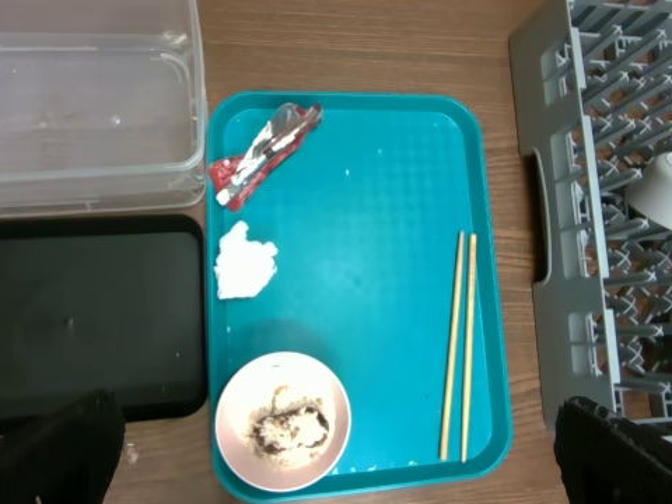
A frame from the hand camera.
> With respect to the gripper, is the bowl at pixel (279,370) located on the left or on the right?
(A) right
(B) left
B
> How far from the camera would you say the black tray at pixel (49,312) is?
(A) 43.0 cm
(B) 23.0 cm
A
> teleop check: sideways distance from claw to the black tray at pixel (49,312)?
(A) right 27.8 cm
(B) left 27.8 cm
B
> whats the distance to the teal plastic tray at pixel (363,207) from the gripper fingers
(A) 78.8 cm
(B) 41.1 cm
B
